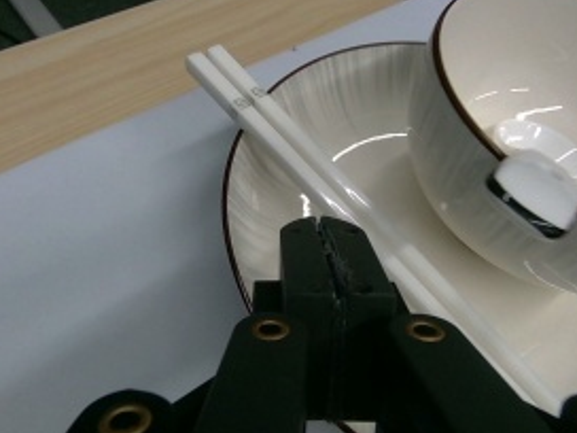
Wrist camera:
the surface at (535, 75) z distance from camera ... 18 centimetres
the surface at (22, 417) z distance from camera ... 13 centimetres
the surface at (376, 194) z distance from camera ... 19 centimetres
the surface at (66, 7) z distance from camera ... 124 centimetres
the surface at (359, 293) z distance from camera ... 8 centimetres
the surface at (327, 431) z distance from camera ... 14 centimetres
